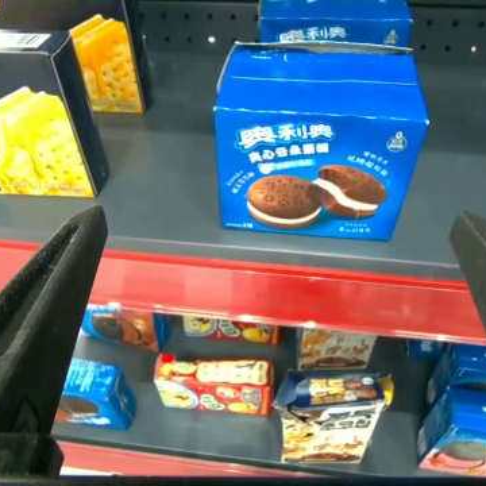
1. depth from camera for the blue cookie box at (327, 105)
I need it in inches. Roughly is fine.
8 inches, roughly.
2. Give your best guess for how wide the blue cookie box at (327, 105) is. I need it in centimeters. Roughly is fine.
roughly 10 centimeters
